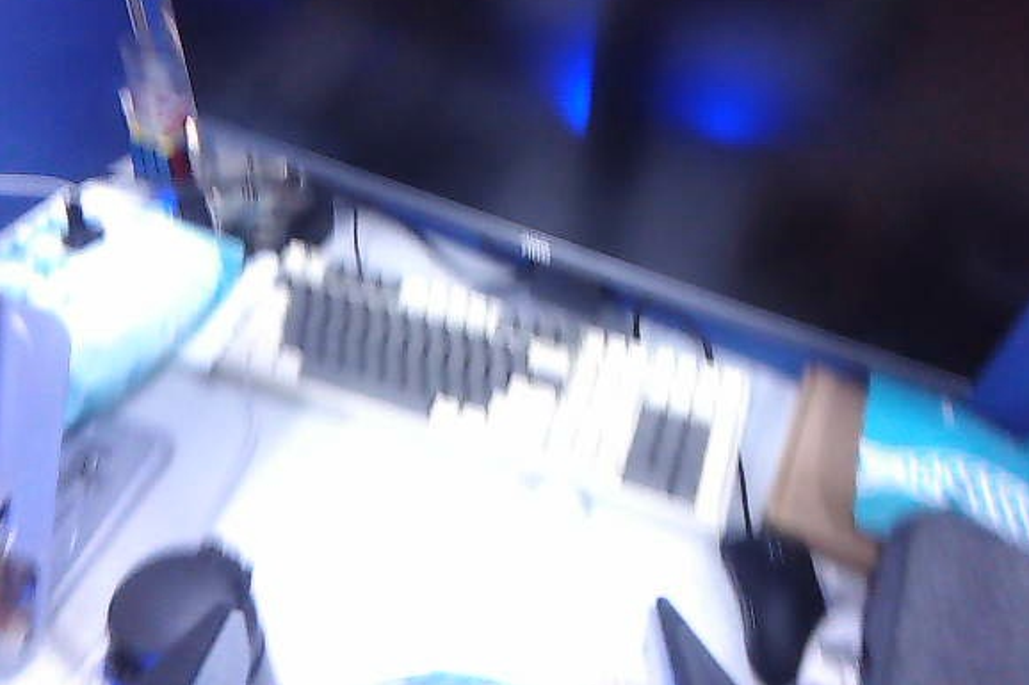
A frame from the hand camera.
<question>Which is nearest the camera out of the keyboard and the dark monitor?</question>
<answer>That's the dark monitor.</answer>
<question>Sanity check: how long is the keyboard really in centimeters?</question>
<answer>It measures roughly 43cm.</answer>
